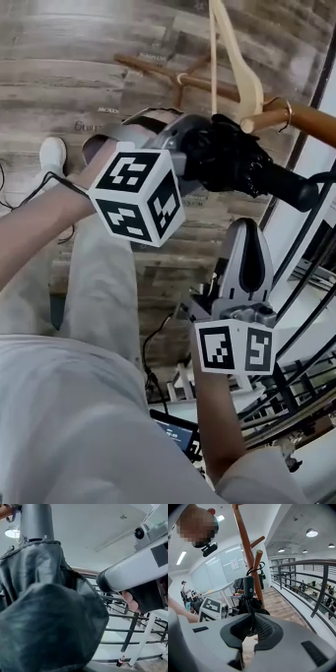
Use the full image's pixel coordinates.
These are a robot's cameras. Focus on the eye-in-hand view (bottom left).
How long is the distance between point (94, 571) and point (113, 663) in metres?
1.12

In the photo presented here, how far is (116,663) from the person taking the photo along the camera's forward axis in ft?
3.69

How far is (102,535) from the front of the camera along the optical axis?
16.663 ft

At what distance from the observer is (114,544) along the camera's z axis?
6.02m

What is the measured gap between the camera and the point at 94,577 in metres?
1.09

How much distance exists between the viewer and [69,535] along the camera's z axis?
14.962 feet

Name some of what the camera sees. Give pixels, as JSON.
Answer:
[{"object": "bunched black umbrella", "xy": [46, 617]}]

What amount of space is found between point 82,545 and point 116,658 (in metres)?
5.52

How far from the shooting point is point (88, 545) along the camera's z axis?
579.7 centimetres

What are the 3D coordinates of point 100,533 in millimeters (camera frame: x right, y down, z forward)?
(934, -2546, 4898)

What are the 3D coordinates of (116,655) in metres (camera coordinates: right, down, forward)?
(0.505, 0.843, 1.203)

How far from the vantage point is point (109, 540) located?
5549 mm

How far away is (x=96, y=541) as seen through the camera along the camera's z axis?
5448 mm
